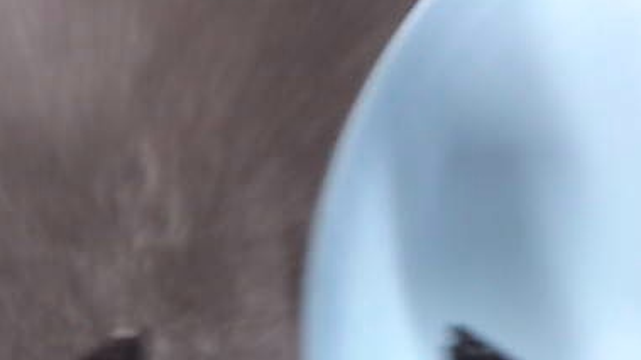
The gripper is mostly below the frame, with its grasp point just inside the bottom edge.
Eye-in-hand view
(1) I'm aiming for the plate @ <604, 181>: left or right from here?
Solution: right
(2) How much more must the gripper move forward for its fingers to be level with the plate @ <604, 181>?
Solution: approximately 4.6 centimeters
